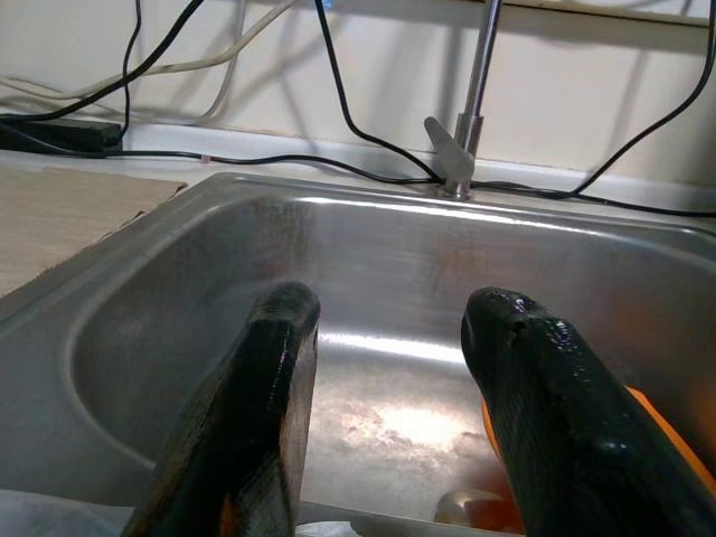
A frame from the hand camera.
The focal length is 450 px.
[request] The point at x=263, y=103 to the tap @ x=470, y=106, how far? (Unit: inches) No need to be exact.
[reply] 9
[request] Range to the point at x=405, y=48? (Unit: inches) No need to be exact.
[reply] 19
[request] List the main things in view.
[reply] Metal sink, tap, cables, cardboard, gripper fingers, orange object
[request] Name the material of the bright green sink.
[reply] The sink isn't green; it's silver-grey metal
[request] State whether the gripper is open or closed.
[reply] Open
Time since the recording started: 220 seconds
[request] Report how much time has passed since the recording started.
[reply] 220 seconds
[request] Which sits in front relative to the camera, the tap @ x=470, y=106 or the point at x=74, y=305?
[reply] point at x=74, y=305
